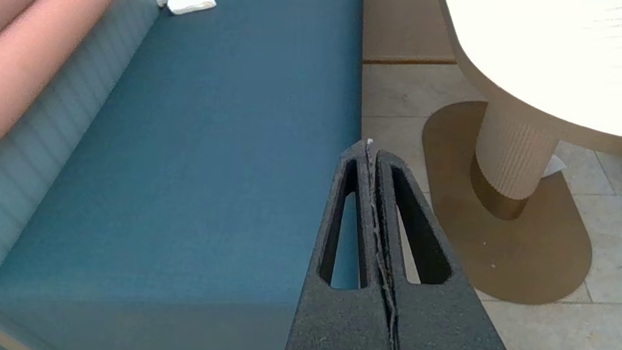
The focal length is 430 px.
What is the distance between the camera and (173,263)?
1.853 ft

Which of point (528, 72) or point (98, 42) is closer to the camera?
point (528, 72)

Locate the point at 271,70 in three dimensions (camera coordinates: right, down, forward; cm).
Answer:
(-7.6, -20.4, 85.1)

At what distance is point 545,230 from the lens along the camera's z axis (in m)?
1.07

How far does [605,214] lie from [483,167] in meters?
0.40

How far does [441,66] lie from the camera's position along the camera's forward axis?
1.63m

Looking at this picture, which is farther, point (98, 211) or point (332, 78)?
point (332, 78)

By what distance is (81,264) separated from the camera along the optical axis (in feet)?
1.87

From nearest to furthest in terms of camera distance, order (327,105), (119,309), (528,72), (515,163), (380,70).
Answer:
1. (528,72)
2. (119,309)
3. (327,105)
4. (515,163)
5. (380,70)

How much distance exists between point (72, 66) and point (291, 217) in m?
0.47

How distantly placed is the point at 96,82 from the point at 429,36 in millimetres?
1180

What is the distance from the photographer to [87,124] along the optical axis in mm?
780

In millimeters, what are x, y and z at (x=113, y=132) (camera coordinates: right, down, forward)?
(-336, -73, 756)

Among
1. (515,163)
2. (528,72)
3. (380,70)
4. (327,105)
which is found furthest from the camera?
(380,70)

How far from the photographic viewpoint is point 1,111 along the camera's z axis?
1.740 ft

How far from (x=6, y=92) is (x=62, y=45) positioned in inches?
4.81

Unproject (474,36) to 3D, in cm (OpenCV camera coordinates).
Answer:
(15.9, -13.5, 41.4)

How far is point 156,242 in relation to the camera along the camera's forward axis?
590mm

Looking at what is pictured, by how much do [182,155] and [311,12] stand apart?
1.634 feet

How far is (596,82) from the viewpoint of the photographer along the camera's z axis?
360 millimetres

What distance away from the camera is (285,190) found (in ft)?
2.10

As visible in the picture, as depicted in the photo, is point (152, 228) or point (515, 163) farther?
point (515, 163)

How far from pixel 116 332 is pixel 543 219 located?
1.00 m
